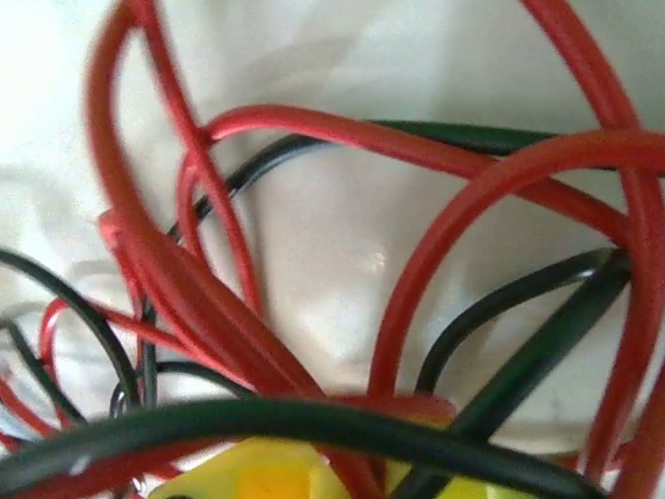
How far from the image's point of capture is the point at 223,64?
0.085m

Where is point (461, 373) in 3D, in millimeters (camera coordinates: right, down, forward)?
(25, 23, 100)

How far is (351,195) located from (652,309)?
0.047 metres

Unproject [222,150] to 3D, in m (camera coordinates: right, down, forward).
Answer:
(-0.020, -0.018, 0.096)

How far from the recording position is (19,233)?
0.463ft

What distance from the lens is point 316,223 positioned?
3.74 inches

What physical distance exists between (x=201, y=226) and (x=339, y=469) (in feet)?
0.199

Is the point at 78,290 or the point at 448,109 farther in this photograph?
the point at 78,290

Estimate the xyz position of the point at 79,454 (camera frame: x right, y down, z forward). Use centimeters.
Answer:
(-2.7, 2.2, 5.7)

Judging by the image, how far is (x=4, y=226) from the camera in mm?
142

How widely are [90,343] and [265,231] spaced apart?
0.087 meters

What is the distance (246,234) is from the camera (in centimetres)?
10.3

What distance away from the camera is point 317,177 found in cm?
9.0

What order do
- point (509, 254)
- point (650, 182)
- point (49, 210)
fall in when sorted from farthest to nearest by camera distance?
point (49, 210) → point (509, 254) → point (650, 182)

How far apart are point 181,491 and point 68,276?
0.309 feet

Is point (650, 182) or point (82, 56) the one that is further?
point (82, 56)

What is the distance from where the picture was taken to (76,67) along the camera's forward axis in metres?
0.101

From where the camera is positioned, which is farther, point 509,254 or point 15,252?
point 15,252

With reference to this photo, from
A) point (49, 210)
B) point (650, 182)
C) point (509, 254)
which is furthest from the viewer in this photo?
point (49, 210)

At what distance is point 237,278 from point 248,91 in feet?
0.139

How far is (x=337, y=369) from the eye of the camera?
0.111 m

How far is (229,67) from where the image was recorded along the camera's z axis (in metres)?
0.085
